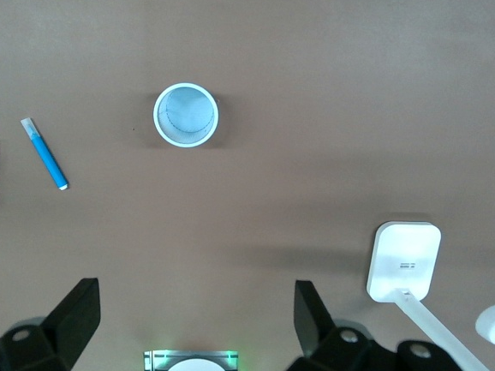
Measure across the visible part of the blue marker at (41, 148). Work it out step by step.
True size ≈ 13.3 cm
Endpoints: (24, 119), (65, 189)
Size in the image = √((65 - 24)² + (189 - 119)²) = 81 px
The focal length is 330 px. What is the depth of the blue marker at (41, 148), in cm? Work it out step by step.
Distance = focal length × true size / size in the image = 330 × 13.3 / 81 = 54.2 cm
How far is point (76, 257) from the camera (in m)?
0.621
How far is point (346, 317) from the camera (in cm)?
67.2
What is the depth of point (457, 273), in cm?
65.3
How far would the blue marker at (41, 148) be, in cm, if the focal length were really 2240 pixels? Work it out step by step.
Distance = focal length × true size / size in the image = 2240 × 13.3 / 81 = 367.8 cm
